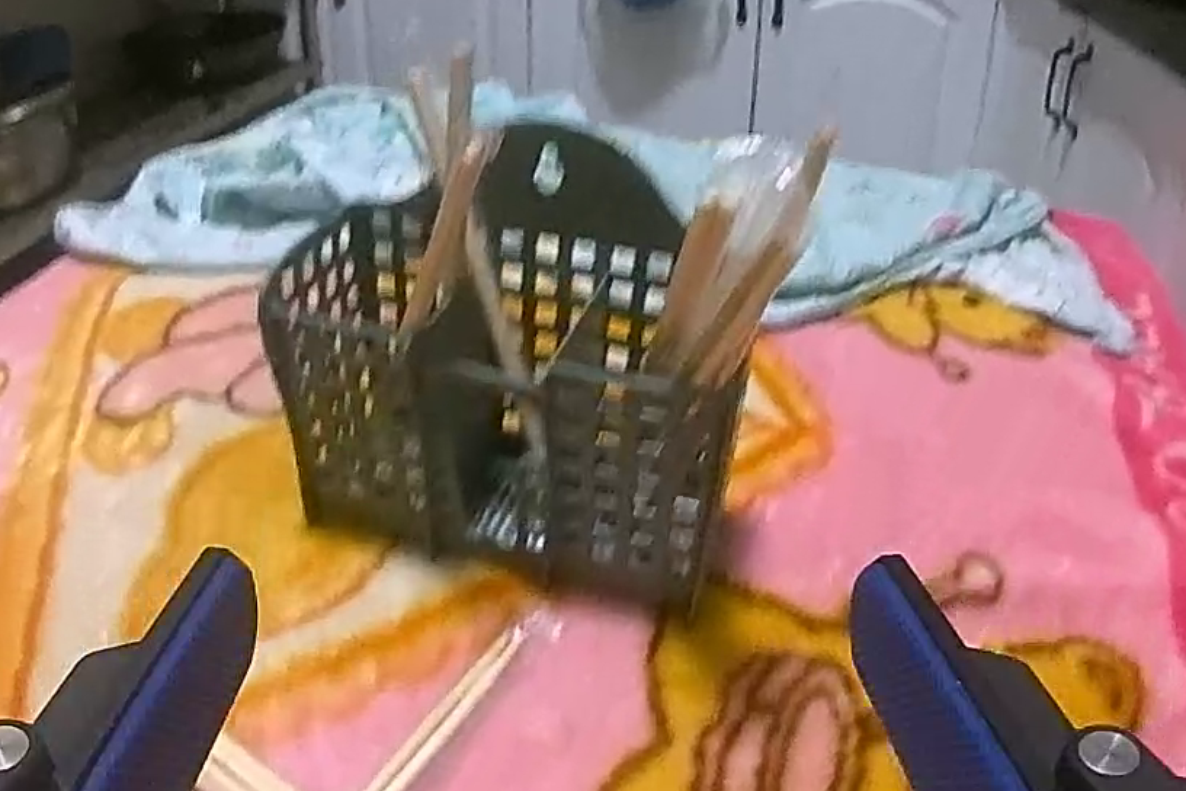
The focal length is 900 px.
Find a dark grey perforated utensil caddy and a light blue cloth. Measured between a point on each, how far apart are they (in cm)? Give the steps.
Dark grey perforated utensil caddy: at (412, 447), depth ~ 33.3 cm
Light blue cloth: at (234, 204), depth ~ 62.0 cm
Gap in the image plane ~ 22.6 cm
Depth gap = 62.0 - 33.3 = 28.7 cm
Distance = sqrt(gap in the image plane**2 + depth gap**2) = sqrt(22.6**2 + 28.7**2) = 36.5 cm
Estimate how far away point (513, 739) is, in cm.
28.2
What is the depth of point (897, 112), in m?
1.442
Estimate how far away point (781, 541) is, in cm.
36.2
